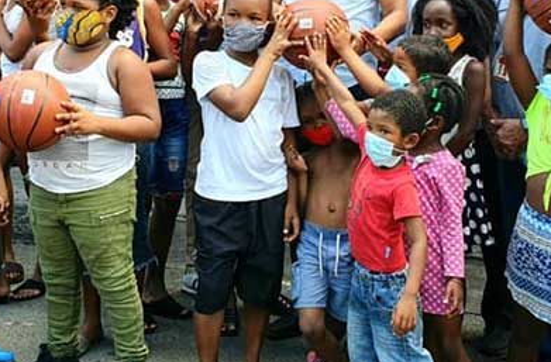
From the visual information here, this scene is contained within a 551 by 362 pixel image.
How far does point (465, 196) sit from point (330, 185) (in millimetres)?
654

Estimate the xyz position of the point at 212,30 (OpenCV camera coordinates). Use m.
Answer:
(-0.27, -0.65, 4.45)

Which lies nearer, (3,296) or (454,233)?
(454,233)

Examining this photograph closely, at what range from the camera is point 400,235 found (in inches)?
147

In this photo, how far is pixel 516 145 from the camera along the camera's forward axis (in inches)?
165

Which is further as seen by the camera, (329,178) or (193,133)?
(193,133)

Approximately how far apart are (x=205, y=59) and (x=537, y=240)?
1528mm

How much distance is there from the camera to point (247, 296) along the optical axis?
449 centimetres

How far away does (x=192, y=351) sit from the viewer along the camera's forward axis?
5030mm

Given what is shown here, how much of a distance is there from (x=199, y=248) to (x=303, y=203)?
48 centimetres

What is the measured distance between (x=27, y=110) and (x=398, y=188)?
1.43 meters

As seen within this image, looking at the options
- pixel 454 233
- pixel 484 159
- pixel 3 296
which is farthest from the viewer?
pixel 3 296

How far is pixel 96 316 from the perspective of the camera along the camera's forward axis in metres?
5.11

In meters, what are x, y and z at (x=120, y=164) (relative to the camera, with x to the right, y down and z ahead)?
(-0.64, -0.07, 4.31)

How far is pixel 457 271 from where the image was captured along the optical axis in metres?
3.80

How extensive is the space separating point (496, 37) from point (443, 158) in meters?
0.84

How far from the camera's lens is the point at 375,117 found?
3.63 metres

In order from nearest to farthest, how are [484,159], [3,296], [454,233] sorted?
[454,233], [484,159], [3,296]

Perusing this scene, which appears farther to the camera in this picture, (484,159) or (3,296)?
(3,296)

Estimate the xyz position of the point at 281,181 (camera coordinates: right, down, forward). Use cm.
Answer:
(3, 0, 435)

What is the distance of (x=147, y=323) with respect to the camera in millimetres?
5315

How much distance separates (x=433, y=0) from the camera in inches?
163

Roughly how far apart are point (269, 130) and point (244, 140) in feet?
0.40
